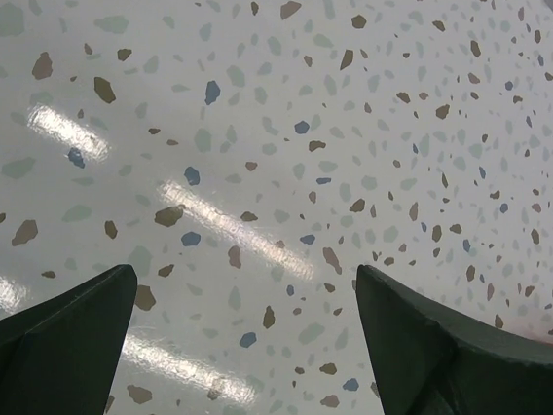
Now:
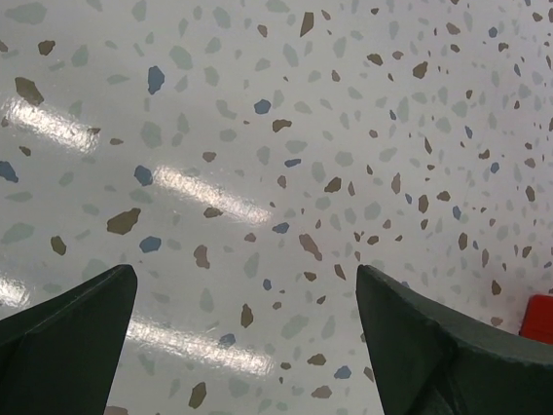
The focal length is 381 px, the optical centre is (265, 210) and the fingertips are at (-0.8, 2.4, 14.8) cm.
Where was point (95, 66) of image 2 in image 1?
[163, 75]
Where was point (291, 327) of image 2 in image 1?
[308, 334]
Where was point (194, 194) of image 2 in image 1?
[235, 198]
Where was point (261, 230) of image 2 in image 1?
[290, 239]
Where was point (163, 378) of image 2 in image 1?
[187, 366]
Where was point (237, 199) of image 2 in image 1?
[271, 207]
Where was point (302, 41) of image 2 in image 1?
[341, 74]
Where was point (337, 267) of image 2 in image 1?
[354, 282]
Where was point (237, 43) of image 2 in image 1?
[285, 69]
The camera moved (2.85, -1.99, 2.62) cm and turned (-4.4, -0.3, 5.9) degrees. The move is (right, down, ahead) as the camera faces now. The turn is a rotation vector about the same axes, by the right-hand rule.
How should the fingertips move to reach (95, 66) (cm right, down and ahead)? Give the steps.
Match in image 1: (163, 75)
Lens distortion: small
With the camera's turn undone = (163, 75) rotated by (4.4, 0.3, -5.9) degrees = (147, 53)
Parallax in x = 147 - 95 = 52 px
Pixels from centre = 147 - 265 = -118 px
Depth = (focal length · move right - pixels from centre · move ahead) / parallax = (381 · 2.85 - (-118) · 2.62) / 52 = (1085.85 - (-309.16)) / 52 = 1395.01 / 52 = 26.8 cm
Right of the camera ≈ -12.1 cm
Down from the camera ≈ -10.3 cm
From the fingertips = (right, down, depth) - fingertips = (-12.1, -10.3, 26.8) - (-0.8, 2.4, 14.8) = (-11.3, -12.7, 12.0) cm
Would closing now pinch that exact spot? no
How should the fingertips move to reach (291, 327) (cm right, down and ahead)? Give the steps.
Match in image 1: (308, 334)
Lens distortion: small
With the camera's turn undone = (308, 334) rotated by (4.4, 0.3, -5.9) degrees = (320, 297)
Parallax in y = 297 - 327 = -30 px
Pixels from centre = 297 - 210 = 87 px
Depth = (focal length · move down - pixels from centre · move ahead) / parallax = (381 · (-1.99) - 87 · 2.62) / (-30) = (-758.19 - 227.94) / (-30) = -986.13 / (-30) = 32.9 cm
Right of the camera = (x - centre x) · depth / focal length = (291 - 265) · 32.9 / 381 = 2.2 cm
Down from the camera = (y - centre y) · depth / focal length = (327 - 210) · 32.9 / 381 = 10.1 cm
From the fingertips = (right, down, depth) - fingertips = (2.2, 10.1, 32.9) - (-0.8, 2.4, 14.8) = (3.0, 7.7, 18.1) cm
Would closing now pinch that exact spot? no
